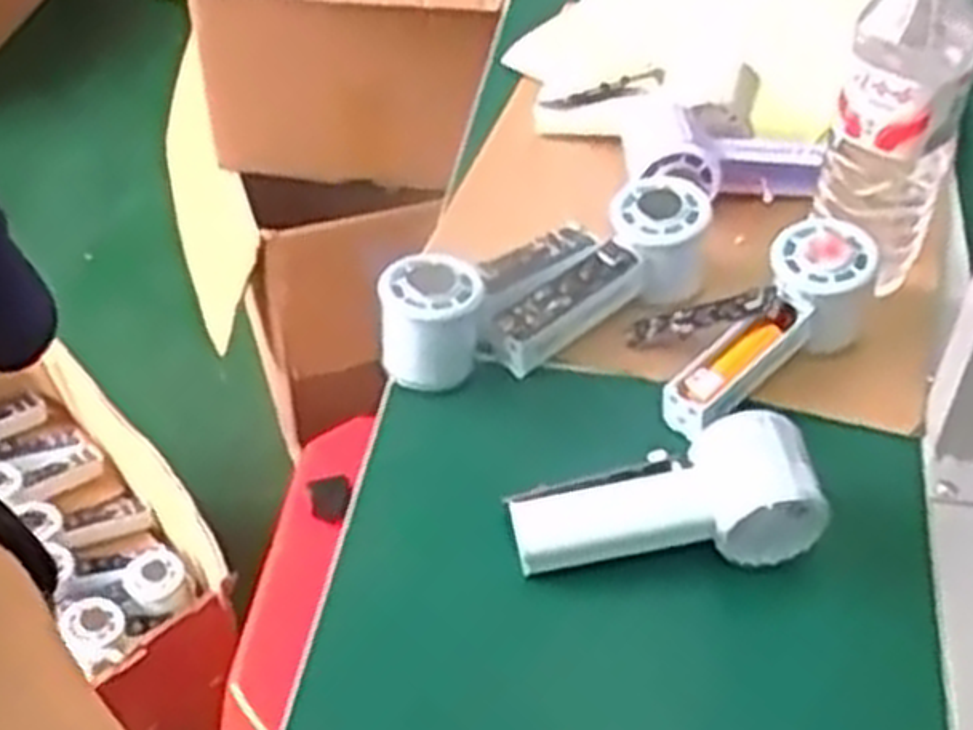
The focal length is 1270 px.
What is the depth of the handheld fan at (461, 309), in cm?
73.1
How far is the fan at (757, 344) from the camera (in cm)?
71.6
